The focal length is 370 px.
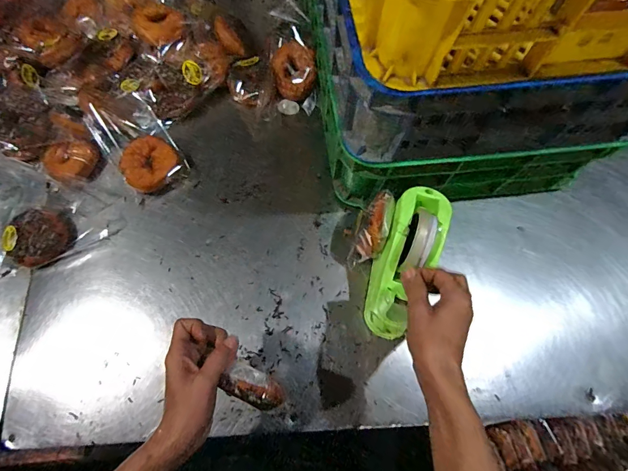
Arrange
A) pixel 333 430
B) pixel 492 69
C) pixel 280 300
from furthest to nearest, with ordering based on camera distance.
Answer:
pixel 280 300 > pixel 333 430 > pixel 492 69

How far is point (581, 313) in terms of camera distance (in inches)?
23.89

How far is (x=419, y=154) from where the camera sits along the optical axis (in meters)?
0.515

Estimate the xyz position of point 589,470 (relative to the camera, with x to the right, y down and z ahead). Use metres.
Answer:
(0.631, 0.544, 0.918)

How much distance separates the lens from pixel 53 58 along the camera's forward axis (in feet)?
2.055

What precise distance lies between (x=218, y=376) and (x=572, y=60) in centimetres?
47.1

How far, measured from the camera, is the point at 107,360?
1.703ft

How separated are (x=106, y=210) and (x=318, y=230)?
0.365 meters

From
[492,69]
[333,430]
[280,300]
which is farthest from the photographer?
[280,300]

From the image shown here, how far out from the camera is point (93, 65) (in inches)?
26.43

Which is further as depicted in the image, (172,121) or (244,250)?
(172,121)

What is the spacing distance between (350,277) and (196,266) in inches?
9.65

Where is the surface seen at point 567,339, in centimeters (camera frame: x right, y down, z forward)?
(37.2, 15.5, 58.7)

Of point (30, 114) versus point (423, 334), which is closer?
point (423, 334)

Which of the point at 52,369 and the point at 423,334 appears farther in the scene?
the point at 52,369

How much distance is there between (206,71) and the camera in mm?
660

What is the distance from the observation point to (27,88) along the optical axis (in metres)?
0.597

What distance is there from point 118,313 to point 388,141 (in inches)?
18.40

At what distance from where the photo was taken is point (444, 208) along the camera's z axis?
0.526 m

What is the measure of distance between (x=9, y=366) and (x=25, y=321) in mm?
67

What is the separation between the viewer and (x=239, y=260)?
23.13 inches

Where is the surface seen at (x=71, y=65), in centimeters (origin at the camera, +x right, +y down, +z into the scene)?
(-45.4, -31.8, 64.5)

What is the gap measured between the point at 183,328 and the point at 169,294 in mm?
181
